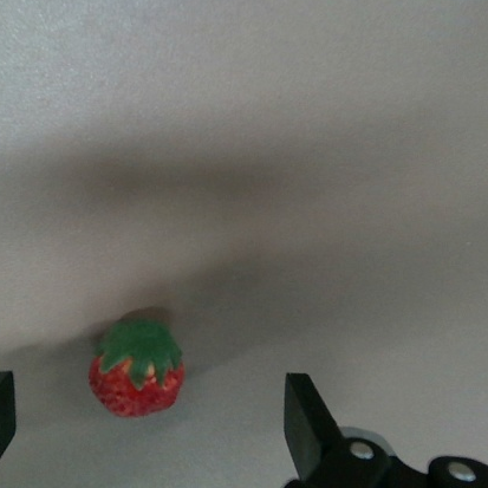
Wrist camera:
From the end effector fingertips to the red strawberry it is one inch.
